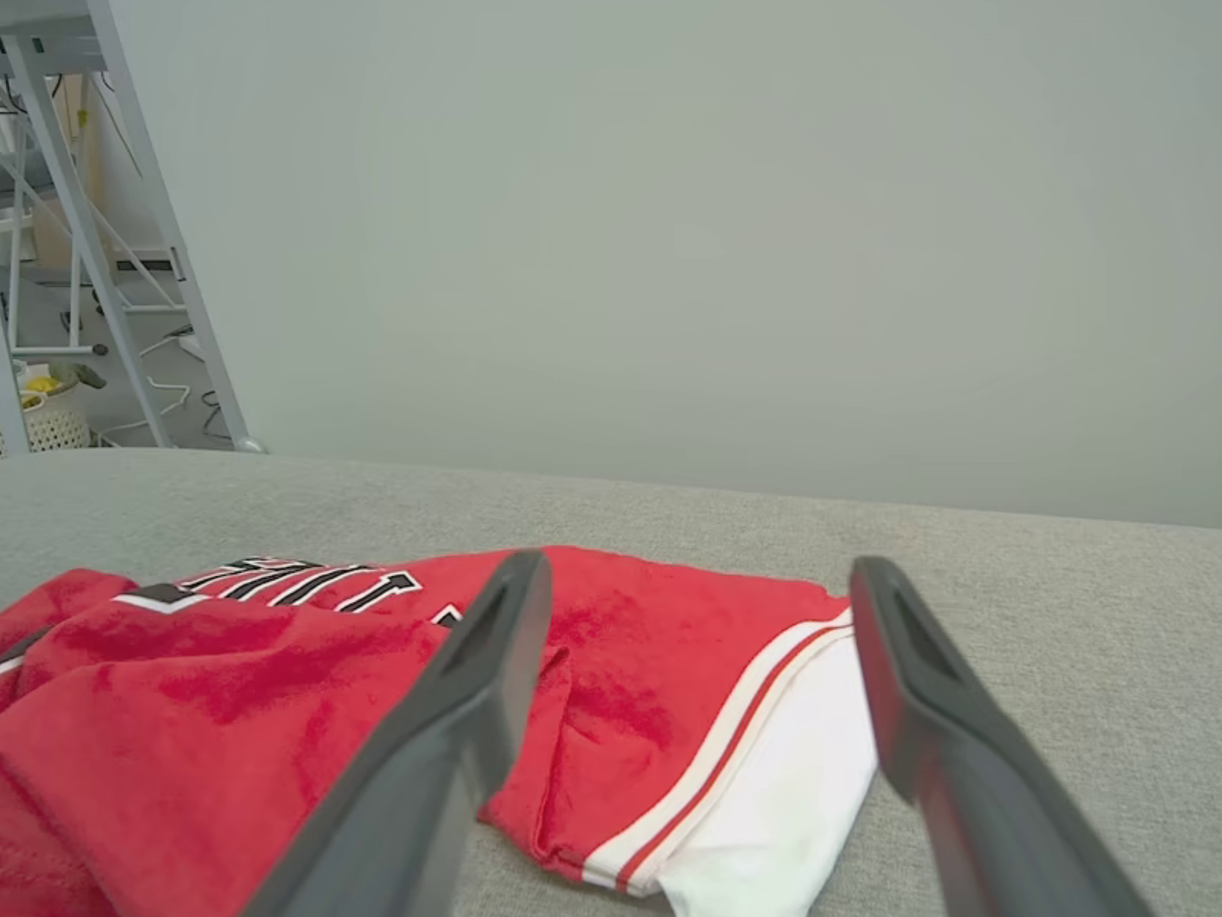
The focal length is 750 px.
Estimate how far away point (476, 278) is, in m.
0.67
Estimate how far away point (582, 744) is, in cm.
25.5
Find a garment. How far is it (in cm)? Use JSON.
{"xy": [131, 728], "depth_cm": 21.8}
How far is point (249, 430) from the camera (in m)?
0.86
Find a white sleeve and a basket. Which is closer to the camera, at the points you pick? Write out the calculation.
White sleeve: at (745, 871), depth ~ 21.1 cm
Basket: at (56, 421), depth ~ 133.6 cm
Compare the depths: 21.1 < 133.6
Closer: white sleeve
